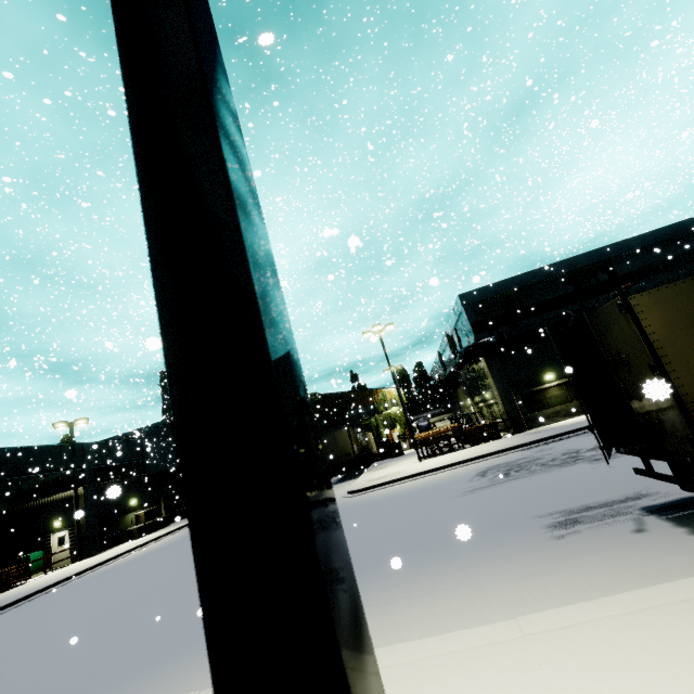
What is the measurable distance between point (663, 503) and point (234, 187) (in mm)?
9723

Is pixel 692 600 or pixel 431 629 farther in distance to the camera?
pixel 431 629

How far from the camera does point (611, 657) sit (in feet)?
10.8

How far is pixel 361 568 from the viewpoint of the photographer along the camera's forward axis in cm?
823

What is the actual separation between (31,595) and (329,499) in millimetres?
25471

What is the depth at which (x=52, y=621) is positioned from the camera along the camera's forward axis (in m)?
11.6

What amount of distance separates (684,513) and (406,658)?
5880 mm

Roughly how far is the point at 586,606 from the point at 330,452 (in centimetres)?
2540

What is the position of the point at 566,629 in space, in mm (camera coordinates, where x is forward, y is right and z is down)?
(3863, 2445, 3145)

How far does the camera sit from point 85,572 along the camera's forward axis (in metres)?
19.8

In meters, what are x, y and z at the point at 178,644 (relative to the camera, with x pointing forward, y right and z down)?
(7.06, -3.43, 6.06)

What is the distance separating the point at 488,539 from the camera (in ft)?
25.4

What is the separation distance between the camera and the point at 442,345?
42.1 m

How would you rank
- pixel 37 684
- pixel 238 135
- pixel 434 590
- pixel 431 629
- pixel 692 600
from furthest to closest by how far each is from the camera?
pixel 37 684
pixel 434 590
pixel 431 629
pixel 692 600
pixel 238 135

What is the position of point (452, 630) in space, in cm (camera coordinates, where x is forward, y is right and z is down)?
(489, 149, 400)

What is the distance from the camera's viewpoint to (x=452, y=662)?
3873mm

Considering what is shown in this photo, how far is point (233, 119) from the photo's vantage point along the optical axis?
81 centimetres

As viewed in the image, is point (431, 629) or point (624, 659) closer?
point (624, 659)

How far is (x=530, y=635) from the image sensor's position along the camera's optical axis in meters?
3.92

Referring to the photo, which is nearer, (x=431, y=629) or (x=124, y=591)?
(x=431, y=629)

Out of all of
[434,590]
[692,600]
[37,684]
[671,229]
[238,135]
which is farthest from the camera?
[671,229]

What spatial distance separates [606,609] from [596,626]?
27cm

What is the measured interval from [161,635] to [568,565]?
337 inches
